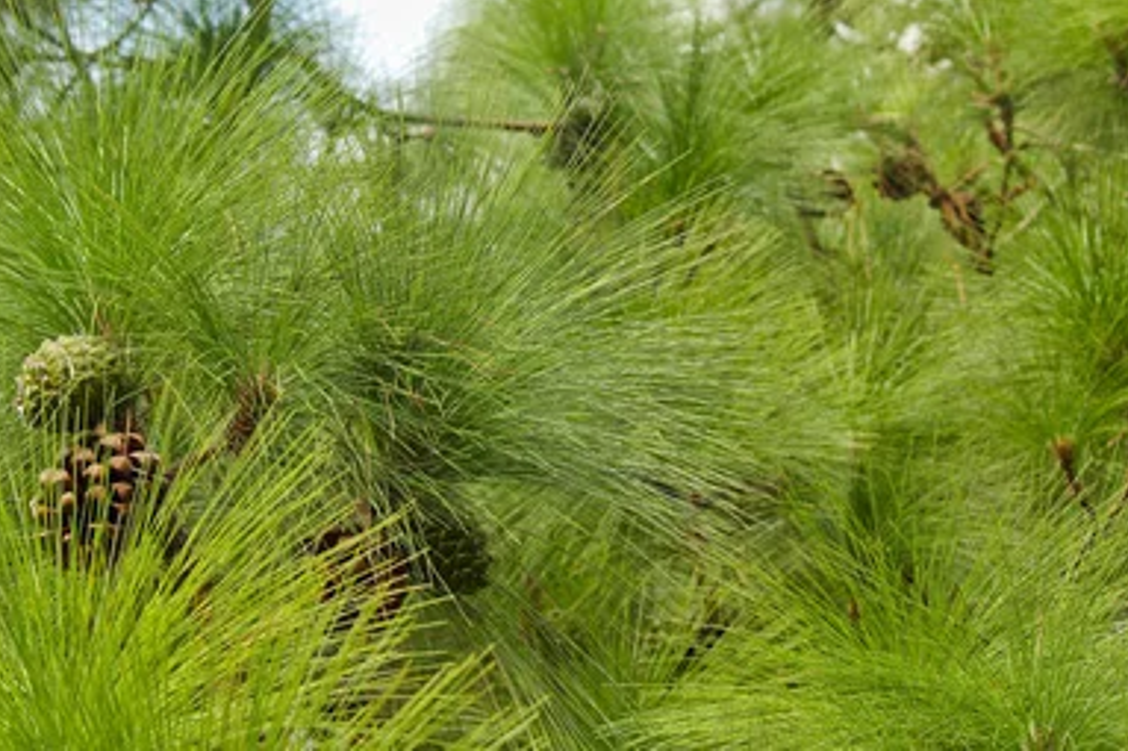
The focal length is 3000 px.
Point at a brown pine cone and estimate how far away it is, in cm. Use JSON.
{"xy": [98, 496], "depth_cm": 144.8}
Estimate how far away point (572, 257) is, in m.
1.72
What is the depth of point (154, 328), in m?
1.58
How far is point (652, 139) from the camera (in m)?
2.37
